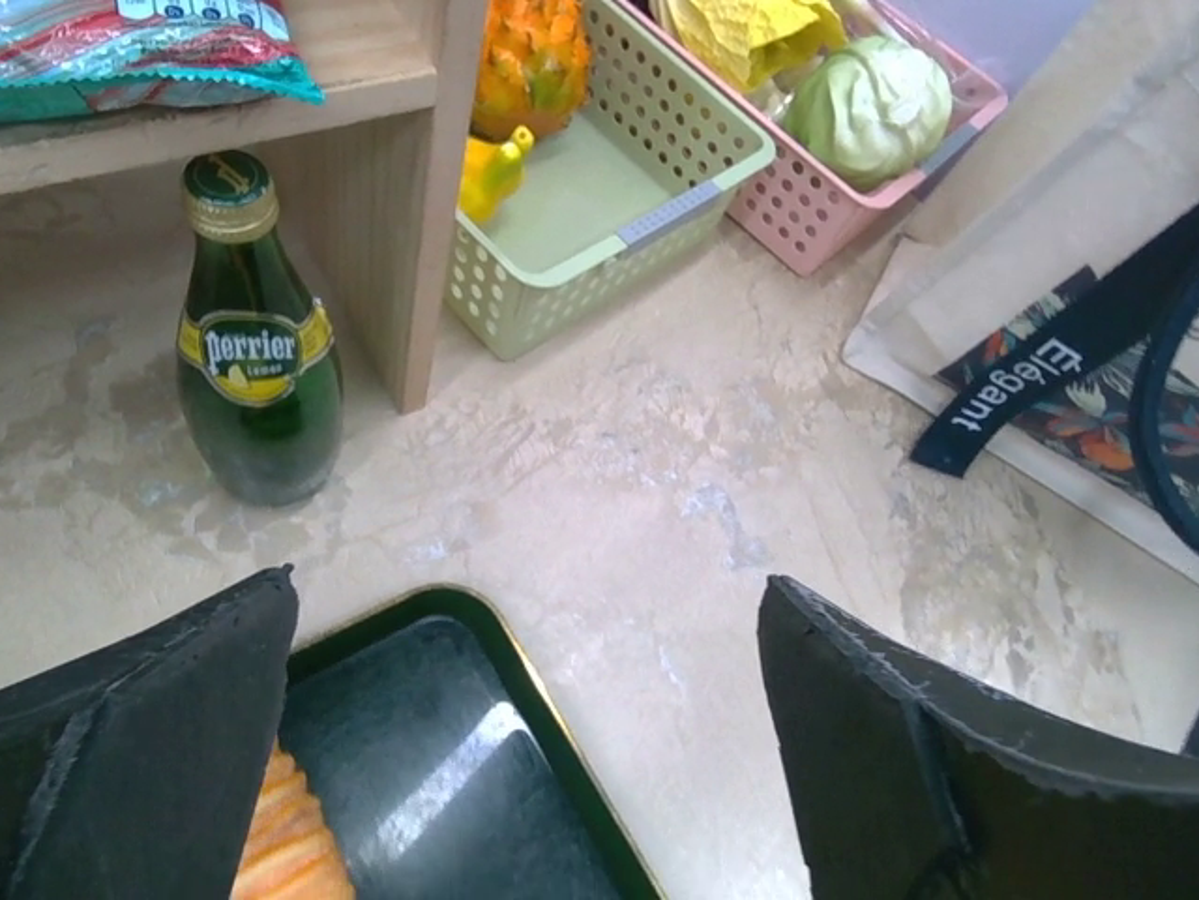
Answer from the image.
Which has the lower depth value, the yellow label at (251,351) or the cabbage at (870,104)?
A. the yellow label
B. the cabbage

A.

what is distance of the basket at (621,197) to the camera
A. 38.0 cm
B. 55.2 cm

B.

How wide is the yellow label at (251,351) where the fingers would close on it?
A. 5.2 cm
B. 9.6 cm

A.

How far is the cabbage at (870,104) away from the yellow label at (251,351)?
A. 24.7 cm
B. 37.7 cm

B.

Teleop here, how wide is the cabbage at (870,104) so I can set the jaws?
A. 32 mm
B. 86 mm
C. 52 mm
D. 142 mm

B.

